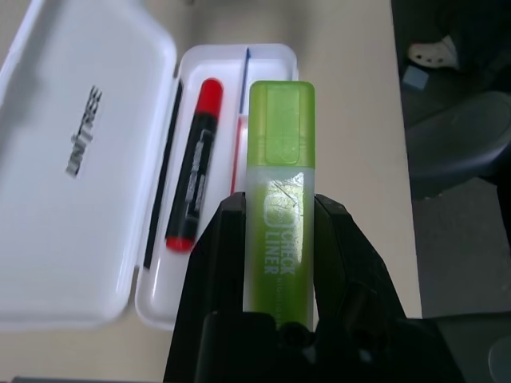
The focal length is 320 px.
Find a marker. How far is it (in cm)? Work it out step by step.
Position in the image: (185, 215)
Edge pixels: (182, 162), (207, 167)
Apparent span = √((207 - 182)² + (167 - 162)²) = 25 px
Physical span ≈ 1.6 cm
Depth = focal length · physical span / apparent span = 320 · 1.6 / 25 = 20.5 cm
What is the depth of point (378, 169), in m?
0.203
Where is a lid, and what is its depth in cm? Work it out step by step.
Position in the image: (281, 116)
Edge pixels: (281, 165), (283, 81)
Apparent span = √((283 - 281)² + (165 - 81)²) = 84 px
Physical span ≈ 2.9 cm
Depth = focal length · physical span / apparent span = 320 · 2.9 / 84 = 11.0 cm
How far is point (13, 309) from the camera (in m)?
0.136
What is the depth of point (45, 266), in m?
0.148
